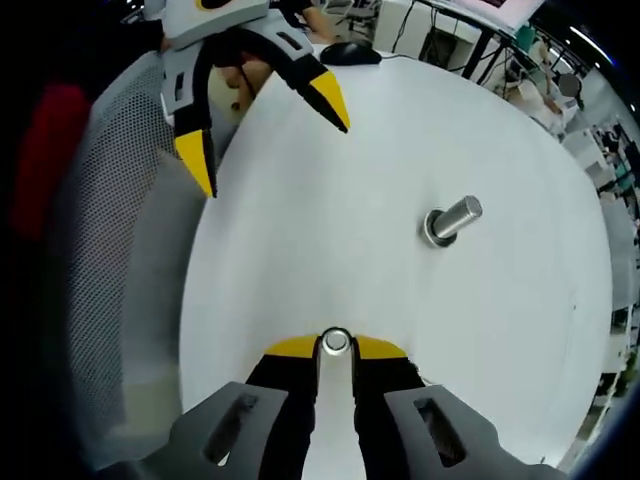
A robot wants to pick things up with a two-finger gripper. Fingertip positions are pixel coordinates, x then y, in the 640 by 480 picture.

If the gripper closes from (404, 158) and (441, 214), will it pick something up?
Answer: No

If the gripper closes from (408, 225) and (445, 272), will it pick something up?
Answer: No

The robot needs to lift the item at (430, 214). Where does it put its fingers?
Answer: [[440, 205], [464, 237]]

